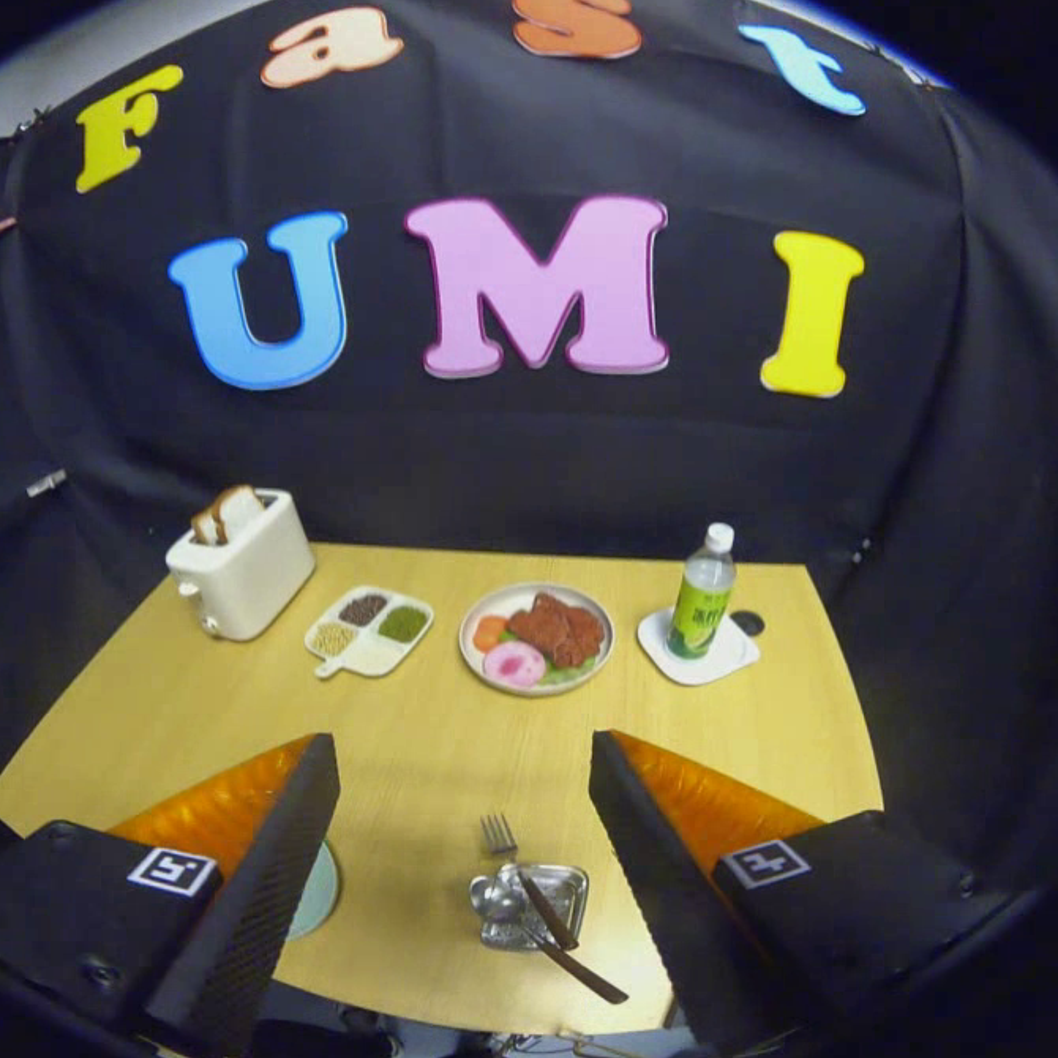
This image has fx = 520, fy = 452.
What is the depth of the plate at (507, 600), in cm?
69.9
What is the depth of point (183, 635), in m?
0.751
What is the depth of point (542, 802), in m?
0.470
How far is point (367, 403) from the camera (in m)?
0.776
